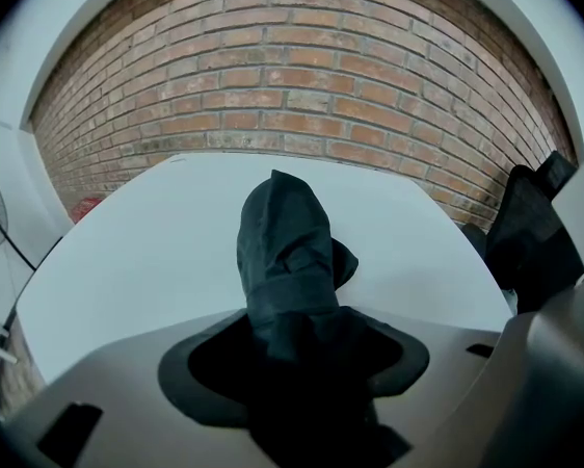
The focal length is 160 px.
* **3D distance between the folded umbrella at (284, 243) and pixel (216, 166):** 14 in
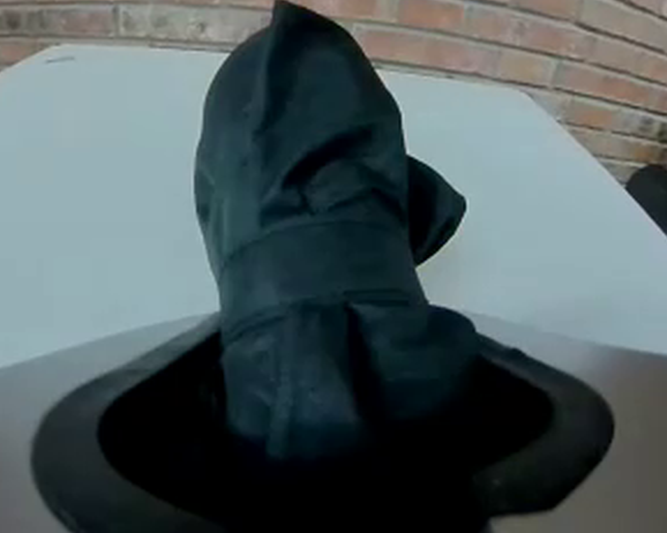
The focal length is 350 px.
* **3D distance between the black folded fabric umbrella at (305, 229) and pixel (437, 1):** 18 in
